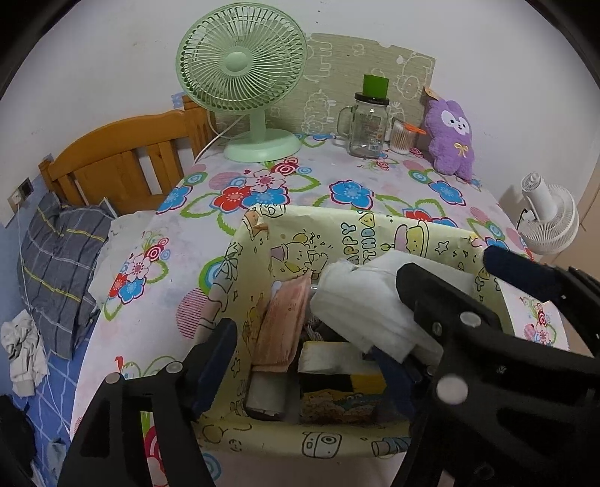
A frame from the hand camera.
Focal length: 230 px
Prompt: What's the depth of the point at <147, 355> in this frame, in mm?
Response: 179 mm

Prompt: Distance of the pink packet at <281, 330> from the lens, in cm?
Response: 17.2 cm

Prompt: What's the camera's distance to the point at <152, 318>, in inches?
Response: 8.1 in

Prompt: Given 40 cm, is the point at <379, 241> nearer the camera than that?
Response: yes

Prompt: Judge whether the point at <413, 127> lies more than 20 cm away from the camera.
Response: yes

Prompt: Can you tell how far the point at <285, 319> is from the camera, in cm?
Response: 17.7 cm

